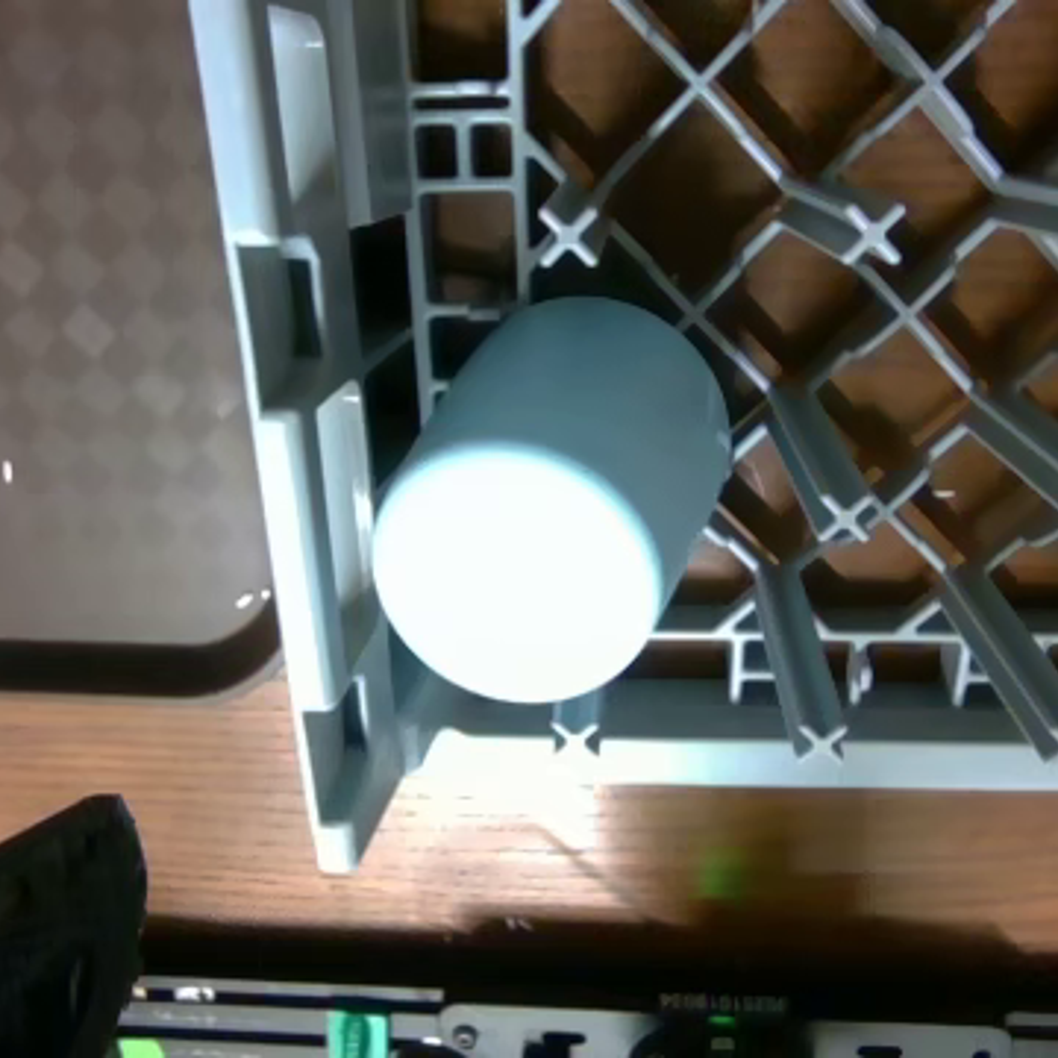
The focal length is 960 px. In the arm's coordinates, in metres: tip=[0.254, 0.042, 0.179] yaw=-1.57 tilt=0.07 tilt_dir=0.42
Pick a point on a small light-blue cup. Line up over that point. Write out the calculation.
Small light-blue cup: at (533, 515)
Where the gripper would land: (600, 552)
Gap right in the image: about -0.012 m
Gap up in the image: about 0.006 m
Image right, in the arm's axes = (cos(yaw), sin(yaw)) = (cos(-1.57), sin(-1.57)) = (0.001, -1.000)
Image up, in the arm's axes = (-sin(yaw), cos(yaw)) = (1.000, 0.001)
Move = gap right * image right + gap up * image up = -0.012 * (0.001, -1.000) + 0.006 * (1.000, 0.001) = (0.006, 0.012) m
New position = tip + move = (0.254, 0.042) + (0.006, 0.012) = (0.260, 0.054) m
Length of the move = sqrt(0.006^2 + 0.012^2) = 0.013 m
Already lined up (within 0.02 m)? 0.013 < 0.02, so yes
